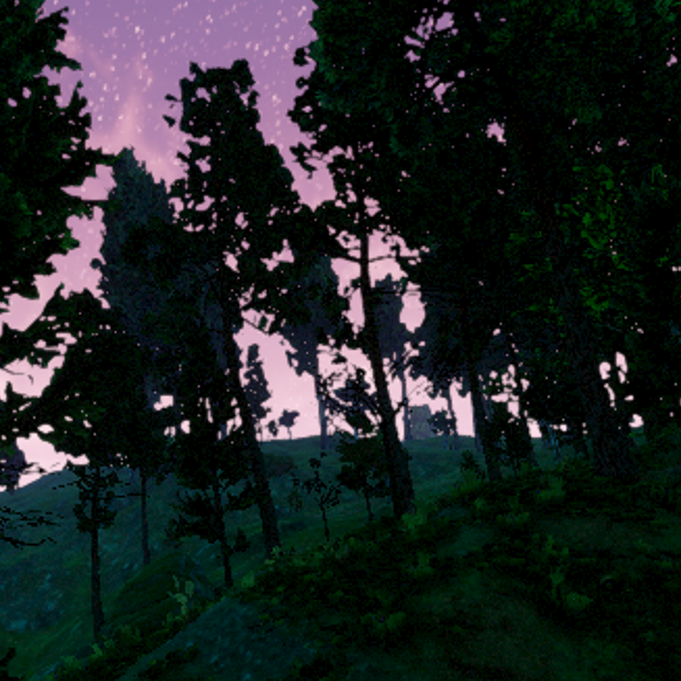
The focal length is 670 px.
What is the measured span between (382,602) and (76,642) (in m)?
55.6

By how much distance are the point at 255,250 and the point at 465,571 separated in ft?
137

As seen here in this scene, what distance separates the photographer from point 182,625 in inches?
479

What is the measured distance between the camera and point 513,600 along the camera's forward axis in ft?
27.5

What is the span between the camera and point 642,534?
1028cm

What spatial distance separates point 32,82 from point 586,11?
109 ft

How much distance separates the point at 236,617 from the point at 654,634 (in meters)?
5.08

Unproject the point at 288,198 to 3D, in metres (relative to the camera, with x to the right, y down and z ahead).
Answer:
(-3.94, -9.67, 45.69)

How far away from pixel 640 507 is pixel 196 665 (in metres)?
7.19

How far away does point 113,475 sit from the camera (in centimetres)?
4024

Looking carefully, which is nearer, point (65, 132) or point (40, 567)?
point (65, 132)

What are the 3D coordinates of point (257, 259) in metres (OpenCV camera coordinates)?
(-6.63, -6.07, 49.64)

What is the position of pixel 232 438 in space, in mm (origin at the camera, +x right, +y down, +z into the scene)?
(-6241, 5422, 36238)

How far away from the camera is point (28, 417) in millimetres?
38264

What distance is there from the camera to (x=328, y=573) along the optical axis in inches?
362

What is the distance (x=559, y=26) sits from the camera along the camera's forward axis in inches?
615

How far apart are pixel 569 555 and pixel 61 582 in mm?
70935

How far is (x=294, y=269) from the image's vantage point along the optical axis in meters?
41.9

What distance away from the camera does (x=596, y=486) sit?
12.1 metres
